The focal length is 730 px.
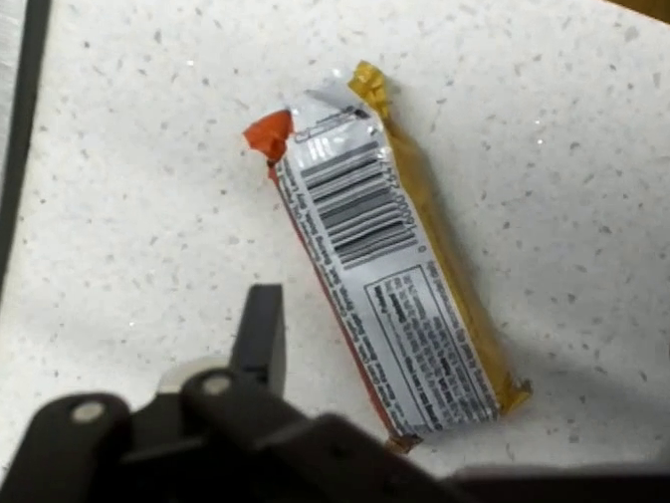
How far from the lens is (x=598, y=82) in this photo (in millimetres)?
207

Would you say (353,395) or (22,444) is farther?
(353,395)

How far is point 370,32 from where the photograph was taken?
213 millimetres

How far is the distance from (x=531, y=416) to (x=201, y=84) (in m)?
0.154

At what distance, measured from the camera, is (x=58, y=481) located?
9.3 centimetres

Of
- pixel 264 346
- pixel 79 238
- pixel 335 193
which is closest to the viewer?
pixel 264 346

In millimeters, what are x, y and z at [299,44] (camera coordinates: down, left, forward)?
(-63, 11, 218)

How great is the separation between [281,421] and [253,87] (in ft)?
0.471

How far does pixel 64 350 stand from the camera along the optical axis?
10.59 inches

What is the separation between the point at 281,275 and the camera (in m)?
0.244

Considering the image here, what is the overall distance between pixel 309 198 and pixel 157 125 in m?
0.062

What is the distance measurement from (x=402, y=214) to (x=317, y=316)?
60 millimetres

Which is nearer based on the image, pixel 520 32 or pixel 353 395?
pixel 520 32

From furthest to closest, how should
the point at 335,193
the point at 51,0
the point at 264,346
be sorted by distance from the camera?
the point at 51,0 > the point at 335,193 > the point at 264,346

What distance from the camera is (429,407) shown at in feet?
0.731

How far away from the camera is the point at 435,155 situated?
22.2 cm

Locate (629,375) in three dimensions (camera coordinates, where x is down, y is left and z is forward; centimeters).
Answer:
(4.0, -9.5, 23.5)

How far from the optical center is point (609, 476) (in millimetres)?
94

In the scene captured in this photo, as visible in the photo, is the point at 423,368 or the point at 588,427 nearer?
the point at 423,368

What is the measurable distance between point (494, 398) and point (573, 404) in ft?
0.125

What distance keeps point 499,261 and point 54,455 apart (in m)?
0.161

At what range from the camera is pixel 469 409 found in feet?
0.730

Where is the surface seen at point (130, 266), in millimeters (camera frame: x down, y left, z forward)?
(5, 70, 252)
